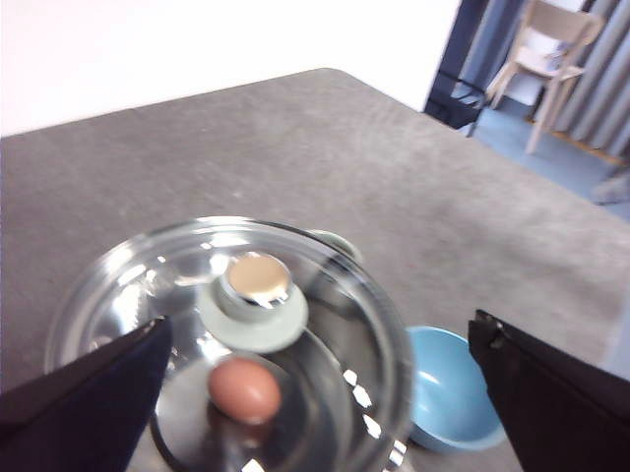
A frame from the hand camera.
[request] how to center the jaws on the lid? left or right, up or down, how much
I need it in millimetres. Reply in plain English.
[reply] 16mm to the right and 173mm down, then it's aligned.
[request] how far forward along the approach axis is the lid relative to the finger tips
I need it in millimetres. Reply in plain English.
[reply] Approximately 210mm.
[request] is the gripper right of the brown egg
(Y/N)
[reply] Y
